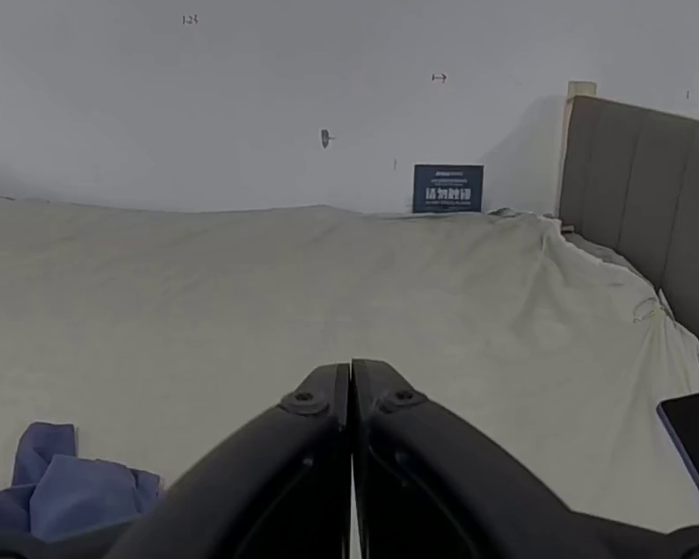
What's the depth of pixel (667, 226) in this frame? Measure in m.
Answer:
0.68
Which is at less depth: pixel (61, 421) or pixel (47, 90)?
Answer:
pixel (61, 421)
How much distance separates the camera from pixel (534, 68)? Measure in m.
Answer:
1.10
